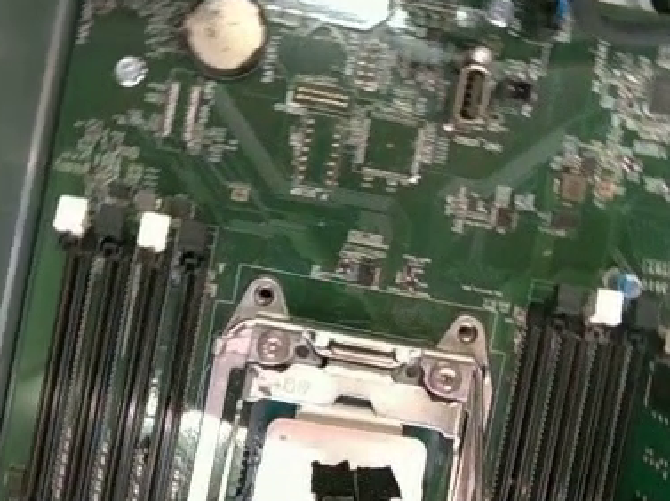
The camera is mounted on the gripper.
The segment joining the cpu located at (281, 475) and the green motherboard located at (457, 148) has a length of 99 millimeters.
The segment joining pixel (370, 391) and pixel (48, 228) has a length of 97 millimeters.
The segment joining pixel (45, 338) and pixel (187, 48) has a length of 87 millimeters.
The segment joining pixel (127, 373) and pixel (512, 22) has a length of 143 millimeters.
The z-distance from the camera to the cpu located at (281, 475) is 185 millimeters.
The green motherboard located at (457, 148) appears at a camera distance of 194 millimeters.
